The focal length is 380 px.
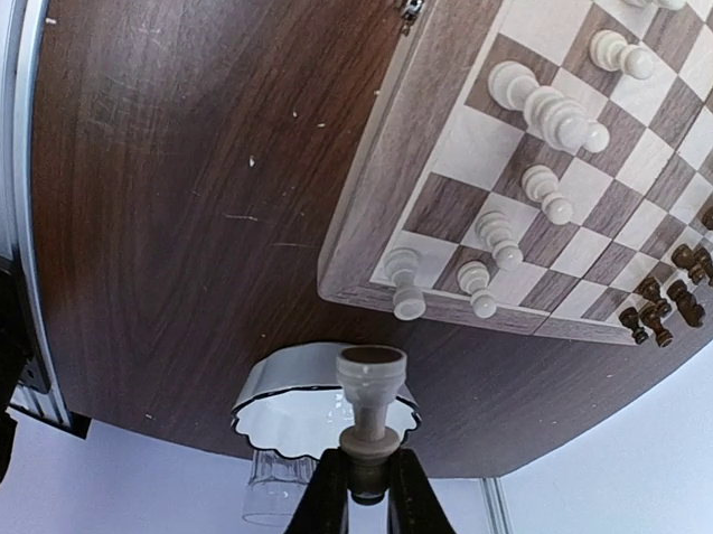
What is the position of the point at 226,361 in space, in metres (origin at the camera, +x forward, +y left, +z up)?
(0.269, 0.098, -0.071)

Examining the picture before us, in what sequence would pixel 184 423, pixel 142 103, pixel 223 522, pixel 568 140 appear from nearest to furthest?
pixel 568 140 → pixel 142 103 → pixel 184 423 → pixel 223 522

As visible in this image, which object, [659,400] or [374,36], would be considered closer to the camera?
[374,36]

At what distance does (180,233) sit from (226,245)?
0.086 feet

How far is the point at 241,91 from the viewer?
14.1cm

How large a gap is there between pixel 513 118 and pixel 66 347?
355 mm

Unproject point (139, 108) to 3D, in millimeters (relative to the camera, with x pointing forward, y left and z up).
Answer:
(139, 96, 70)

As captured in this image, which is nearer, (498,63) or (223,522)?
(498,63)

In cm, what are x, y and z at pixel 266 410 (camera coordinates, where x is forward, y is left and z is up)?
(29.5, 7.4, -11.9)

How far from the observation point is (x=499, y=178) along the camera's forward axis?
0.150 m

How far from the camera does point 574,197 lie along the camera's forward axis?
15.8 cm

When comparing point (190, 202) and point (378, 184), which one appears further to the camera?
point (190, 202)

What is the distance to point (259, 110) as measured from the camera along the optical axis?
0.485 ft

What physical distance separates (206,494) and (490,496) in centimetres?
52.1

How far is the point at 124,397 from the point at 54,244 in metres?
0.195

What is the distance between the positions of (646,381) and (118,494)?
2.293ft

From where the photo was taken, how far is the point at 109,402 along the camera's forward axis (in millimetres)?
317

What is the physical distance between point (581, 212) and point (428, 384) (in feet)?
0.663

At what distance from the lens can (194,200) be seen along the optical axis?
0.575ft

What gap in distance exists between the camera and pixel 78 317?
22.8 cm

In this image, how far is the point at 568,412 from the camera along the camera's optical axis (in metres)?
0.411

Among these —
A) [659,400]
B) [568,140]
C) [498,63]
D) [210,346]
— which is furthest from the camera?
[659,400]

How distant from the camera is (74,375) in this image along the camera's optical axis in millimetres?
284
